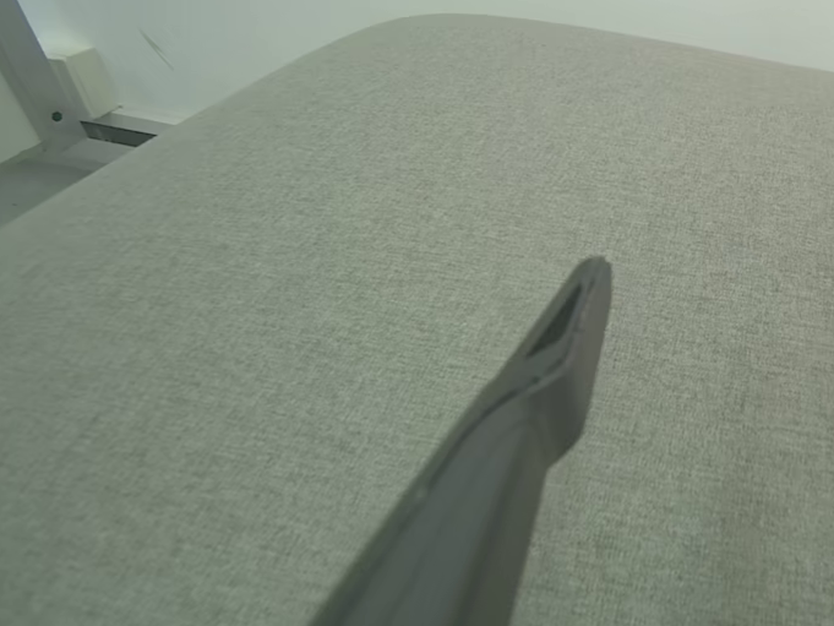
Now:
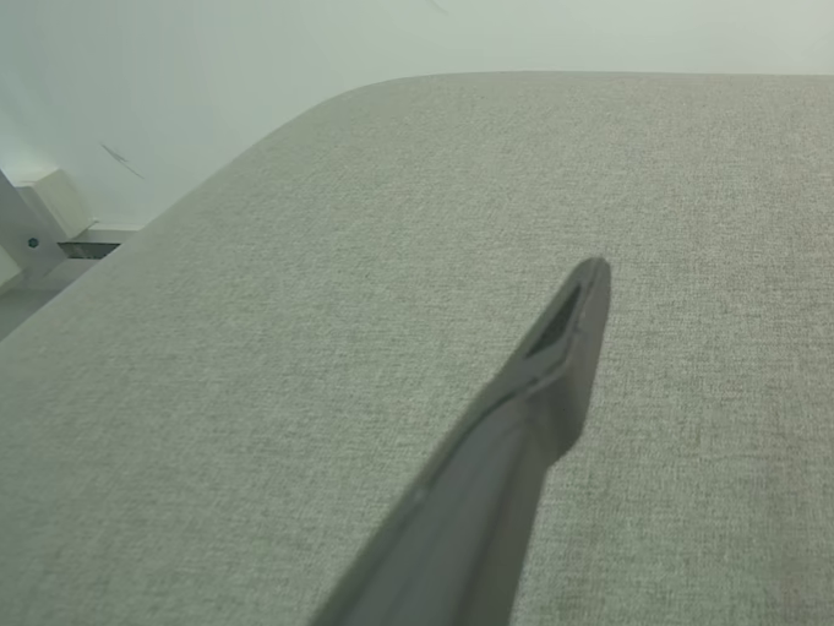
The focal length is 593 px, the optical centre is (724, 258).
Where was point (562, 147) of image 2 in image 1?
[623, 106]
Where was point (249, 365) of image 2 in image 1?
[300, 267]
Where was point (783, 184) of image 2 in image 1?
out of view
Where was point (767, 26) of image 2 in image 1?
[825, 22]
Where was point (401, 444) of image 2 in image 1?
[449, 366]
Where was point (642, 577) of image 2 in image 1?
[678, 529]
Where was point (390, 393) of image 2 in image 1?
[441, 316]
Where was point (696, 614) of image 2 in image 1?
[727, 572]
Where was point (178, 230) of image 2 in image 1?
[230, 125]
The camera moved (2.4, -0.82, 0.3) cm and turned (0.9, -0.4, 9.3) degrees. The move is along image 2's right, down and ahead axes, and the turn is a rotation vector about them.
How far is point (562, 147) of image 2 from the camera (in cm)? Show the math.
In image 1: (623, 106)
Lens distortion: small
Corrected for the turn = (623, 106) rotated by (-0.9, 0.4, -9.3) degrees = (605, 134)
Shift in x = 605 - 562 = 43 px
Pixels from centre = 605 - 724 = -119 px
Depth = (focal length * move right - pixels from centre * move ahead) / shift = (593 * 2.4 - (-119) * 0.3) / 43 = (1423.2 - (-35.7)) / 43 = 1458.9 / 43 = 33.9 cm
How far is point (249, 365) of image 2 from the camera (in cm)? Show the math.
In image 1: (300, 267)
Lens distortion: too large to triangulate
Estimated depth: about 22.0 cm
